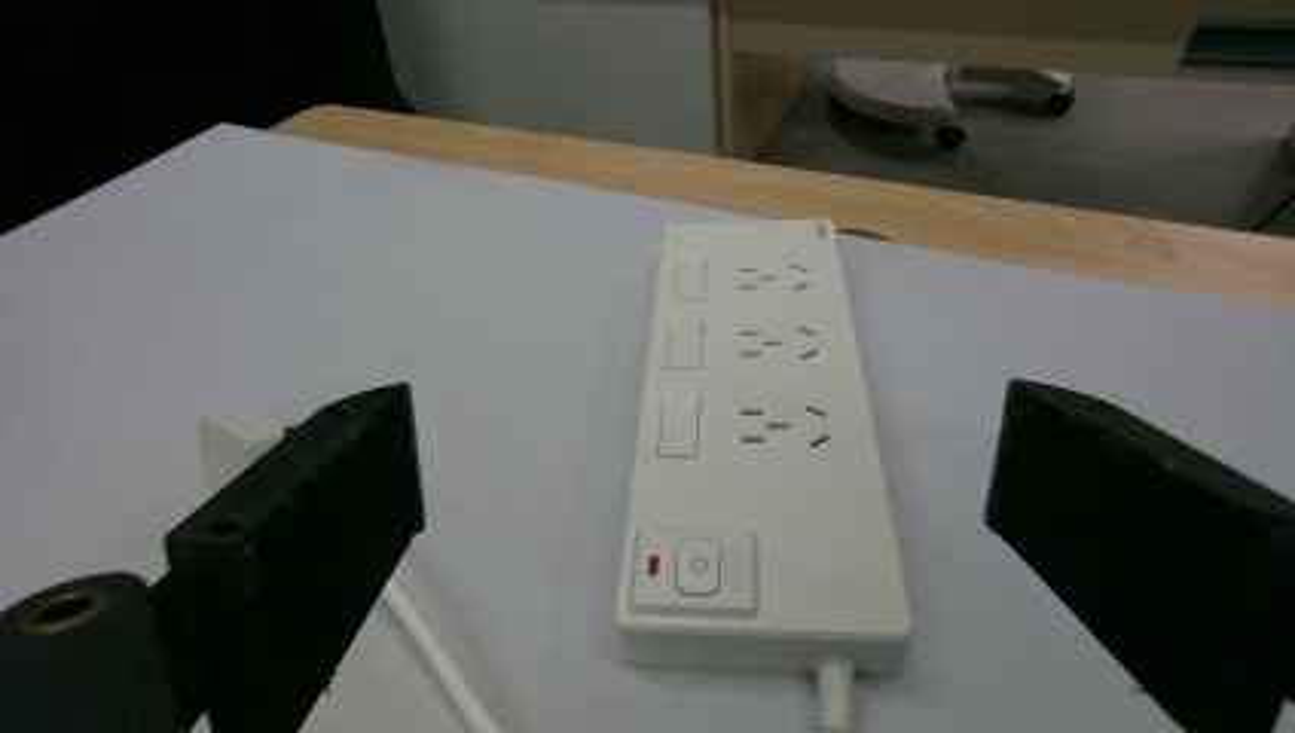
**Question:** Measure the width of the strip from the image.
**Answer:** around 0.083 m

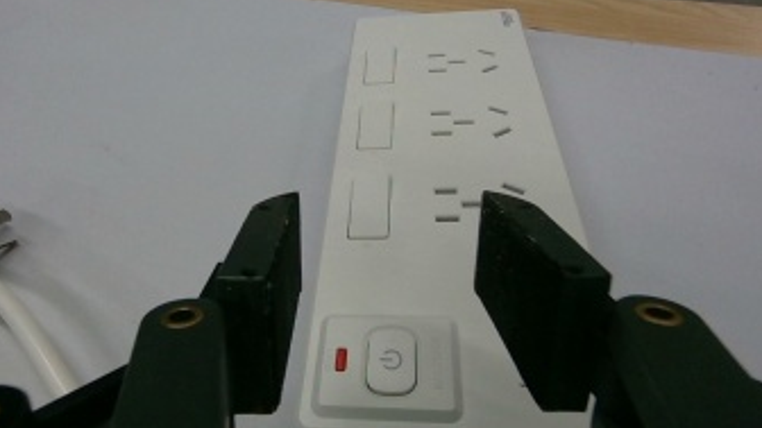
**Question:** Measure the width of the power button from the image.
**Answer:** around 0.013 m

